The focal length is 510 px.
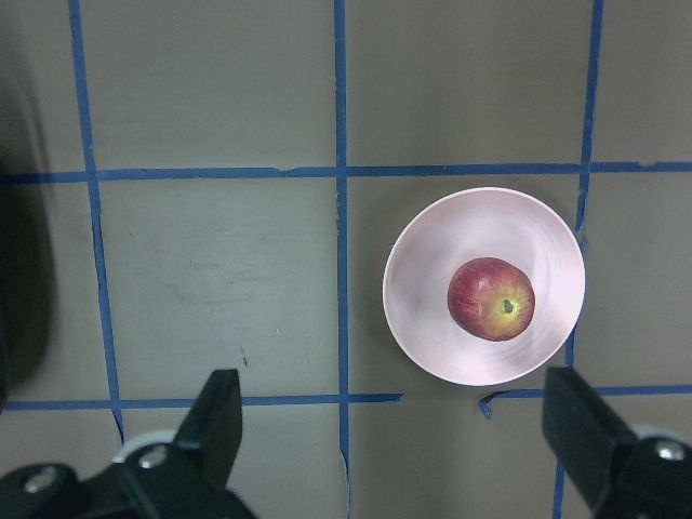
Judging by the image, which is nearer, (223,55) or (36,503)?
(36,503)

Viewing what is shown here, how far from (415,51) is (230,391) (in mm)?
415

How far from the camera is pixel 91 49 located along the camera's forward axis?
1.511 feet

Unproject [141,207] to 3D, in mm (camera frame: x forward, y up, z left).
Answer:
(488, 49, 206)

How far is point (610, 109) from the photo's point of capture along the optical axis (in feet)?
1.587

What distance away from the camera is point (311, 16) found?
0.461 m

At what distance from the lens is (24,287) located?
1.636 ft

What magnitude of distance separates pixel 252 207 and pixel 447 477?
0.357 metres

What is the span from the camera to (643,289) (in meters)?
0.518

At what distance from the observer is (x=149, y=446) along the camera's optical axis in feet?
0.333

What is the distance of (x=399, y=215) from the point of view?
0.497 metres

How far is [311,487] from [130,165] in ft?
1.254

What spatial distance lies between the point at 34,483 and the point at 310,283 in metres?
0.417

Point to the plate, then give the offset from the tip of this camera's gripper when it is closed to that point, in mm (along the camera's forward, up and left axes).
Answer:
[421,314], offset (349, -18, -55)

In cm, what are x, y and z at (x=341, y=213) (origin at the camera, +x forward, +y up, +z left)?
(49.5, 4.3, 1.3)

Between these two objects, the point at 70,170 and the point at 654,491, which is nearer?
the point at 654,491

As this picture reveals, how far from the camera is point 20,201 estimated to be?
48.3 cm

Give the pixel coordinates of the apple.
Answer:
[493,300]

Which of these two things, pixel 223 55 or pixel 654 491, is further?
pixel 223 55
